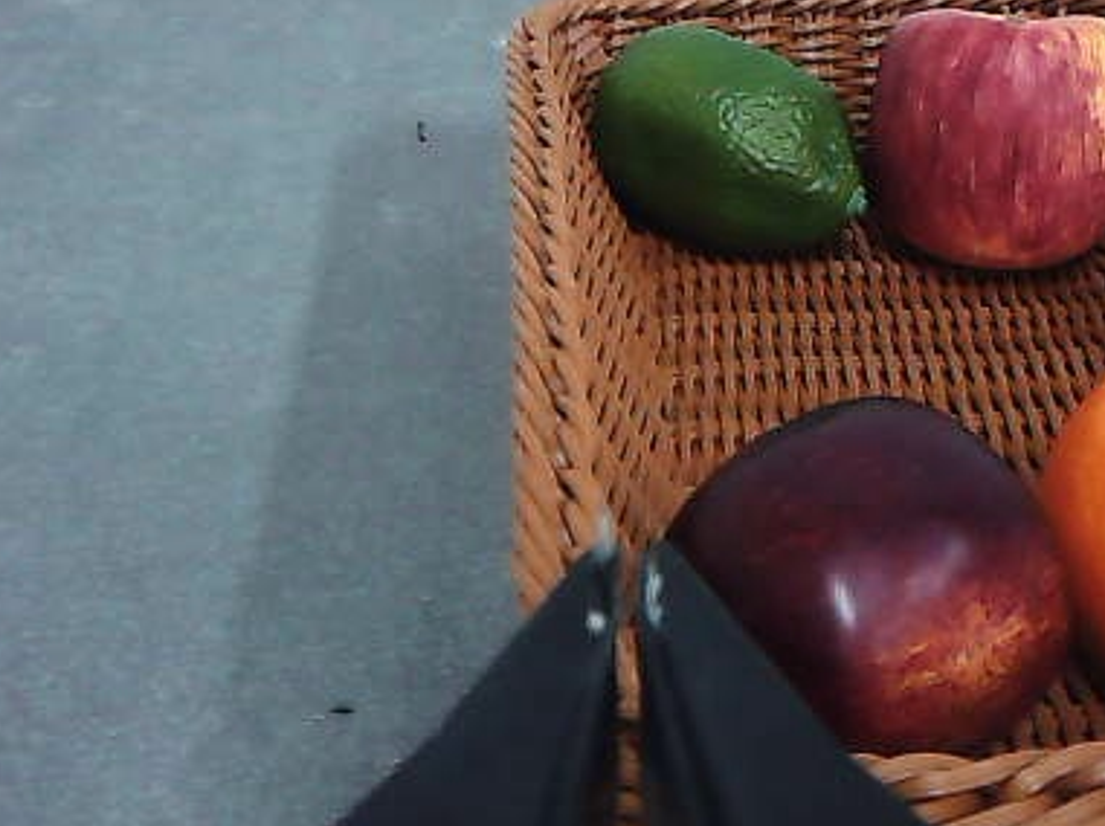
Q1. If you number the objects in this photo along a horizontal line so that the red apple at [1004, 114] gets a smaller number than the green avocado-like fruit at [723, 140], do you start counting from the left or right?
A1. right

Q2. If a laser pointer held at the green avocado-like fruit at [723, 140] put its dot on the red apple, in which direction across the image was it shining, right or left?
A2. right

